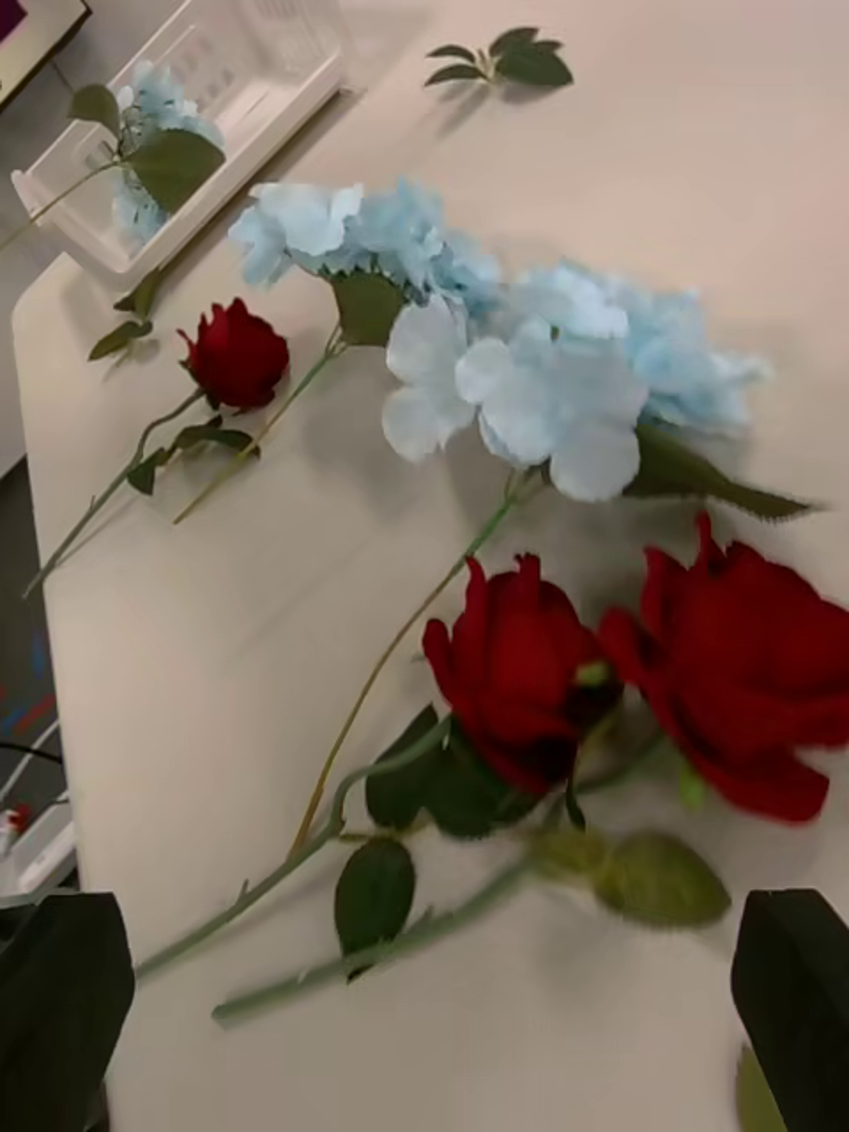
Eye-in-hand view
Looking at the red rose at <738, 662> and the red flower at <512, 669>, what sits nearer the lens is the red rose.
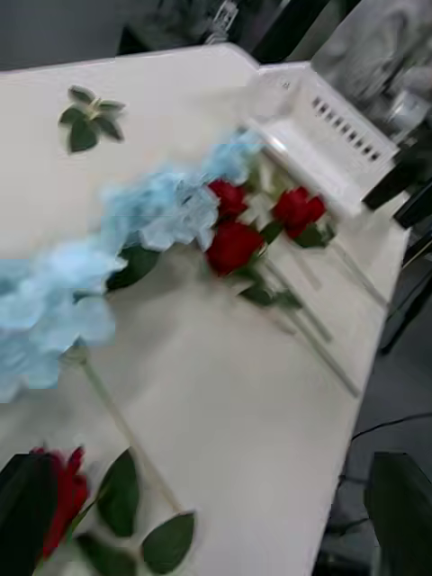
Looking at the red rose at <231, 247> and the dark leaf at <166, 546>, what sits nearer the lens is the dark leaf.
